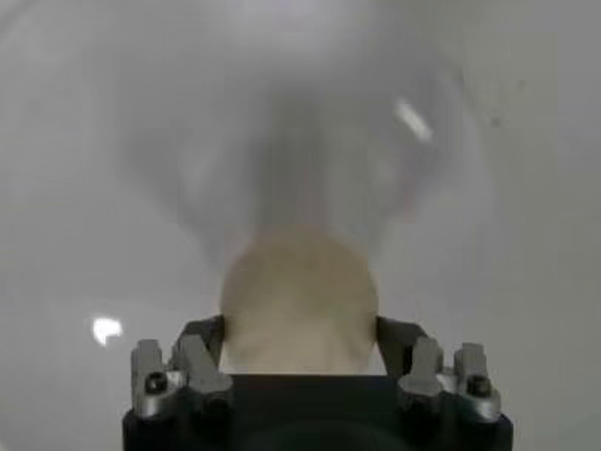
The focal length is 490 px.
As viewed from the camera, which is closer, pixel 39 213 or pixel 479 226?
pixel 39 213

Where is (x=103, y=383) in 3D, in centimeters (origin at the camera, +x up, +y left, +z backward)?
(-9.0, 11.2, -27.3)

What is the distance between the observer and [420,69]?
295 mm

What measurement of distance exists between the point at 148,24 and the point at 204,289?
0.153m

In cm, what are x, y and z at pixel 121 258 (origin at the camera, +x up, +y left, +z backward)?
(-1.9, 10.3, -27.4)

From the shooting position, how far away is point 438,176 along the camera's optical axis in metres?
0.309

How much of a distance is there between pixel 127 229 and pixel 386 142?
0.163 meters

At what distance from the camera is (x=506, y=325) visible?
0.330 m

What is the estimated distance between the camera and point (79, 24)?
0.827ft

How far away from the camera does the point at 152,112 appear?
272 mm

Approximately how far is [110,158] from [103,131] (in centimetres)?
1.5

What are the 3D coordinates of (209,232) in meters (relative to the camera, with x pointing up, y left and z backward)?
(-0.004, 0.054, -0.284)

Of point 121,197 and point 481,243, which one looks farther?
point 481,243

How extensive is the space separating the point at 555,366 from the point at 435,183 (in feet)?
0.504

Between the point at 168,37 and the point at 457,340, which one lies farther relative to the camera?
the point at 457,340

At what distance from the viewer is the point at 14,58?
0.805ft

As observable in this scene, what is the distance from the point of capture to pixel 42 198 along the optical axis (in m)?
0.262

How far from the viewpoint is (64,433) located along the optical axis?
26.8 centimetres

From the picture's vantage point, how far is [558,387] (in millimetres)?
340

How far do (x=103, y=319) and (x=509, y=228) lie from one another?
26.1cm

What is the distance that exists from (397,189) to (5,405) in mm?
259
